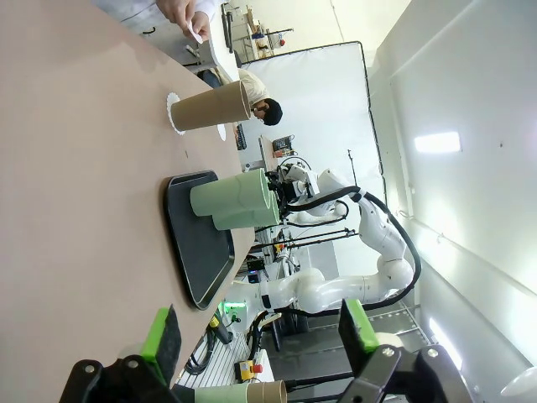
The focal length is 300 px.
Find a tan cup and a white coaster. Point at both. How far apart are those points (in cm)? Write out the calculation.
Tan cup: pixel (224, 104), depth ≈ 57.5 cm
White coaster: pixel (172, 98), depth ≈ 61.8 cm
Difference across the image ≈ 12.8 cm
Depth difference = 61.8 − 57.5 = 4.3 cm
Distance = √(difference across the image² + depth difference²) = √(12.8² + 4.3²) = 13.5 cm
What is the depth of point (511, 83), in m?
1.53
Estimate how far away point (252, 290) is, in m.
1.10
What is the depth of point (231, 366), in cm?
104.0
